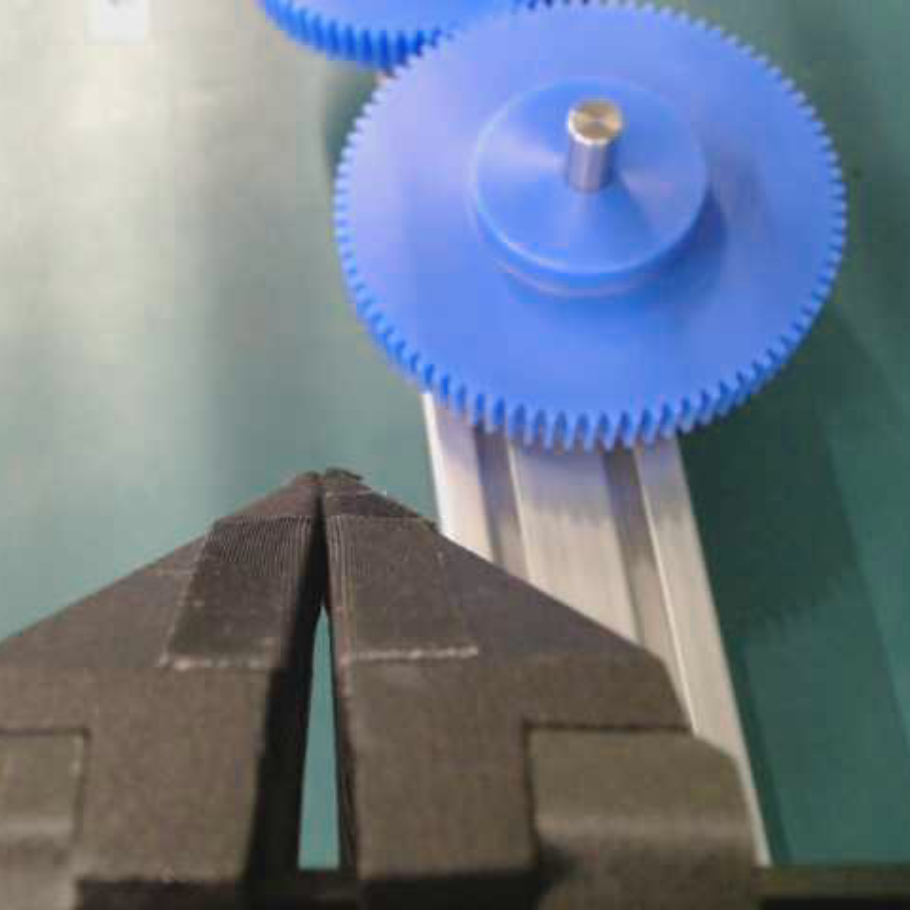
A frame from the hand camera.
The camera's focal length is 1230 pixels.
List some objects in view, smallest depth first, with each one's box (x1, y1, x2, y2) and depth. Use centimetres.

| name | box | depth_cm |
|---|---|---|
| metal shaft | [567, 99, 624, 191] | 26.8 |
| blue plastic gear | [336, 4, 846, 449] | 28.3 |
| aluminum rail | [425, 396, 770, 864] | 29.2 |

